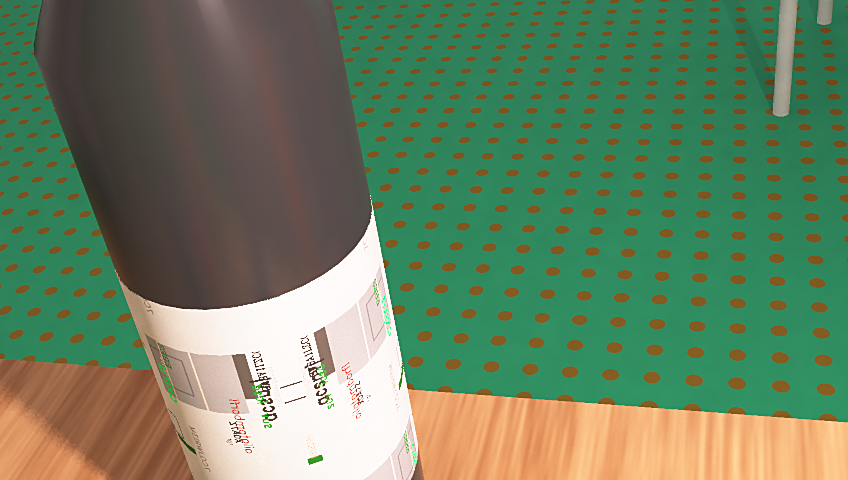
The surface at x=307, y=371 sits 346 millimeters from the camera.
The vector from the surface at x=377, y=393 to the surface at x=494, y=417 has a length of 127 millimeters.
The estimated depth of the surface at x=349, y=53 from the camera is 2344 millimeters.
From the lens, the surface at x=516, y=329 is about 1533 millimeters away.
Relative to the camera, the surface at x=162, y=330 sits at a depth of 339 millimeters.
